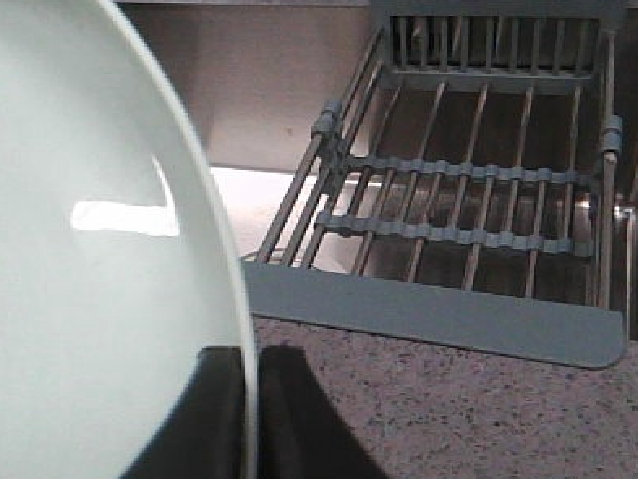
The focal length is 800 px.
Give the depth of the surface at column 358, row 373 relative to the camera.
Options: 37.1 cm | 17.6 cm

37.1 cm

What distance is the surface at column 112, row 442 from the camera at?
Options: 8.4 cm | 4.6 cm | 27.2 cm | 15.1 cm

15.1 cm

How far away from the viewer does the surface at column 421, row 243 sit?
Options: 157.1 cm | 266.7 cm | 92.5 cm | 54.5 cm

54.5 cm

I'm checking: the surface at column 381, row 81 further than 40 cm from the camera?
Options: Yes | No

Yes

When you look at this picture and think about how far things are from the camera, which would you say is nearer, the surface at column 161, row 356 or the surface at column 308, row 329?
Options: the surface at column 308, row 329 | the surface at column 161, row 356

the surface at column 161, row 356

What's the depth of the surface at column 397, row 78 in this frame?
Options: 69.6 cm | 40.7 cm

69.6 cm

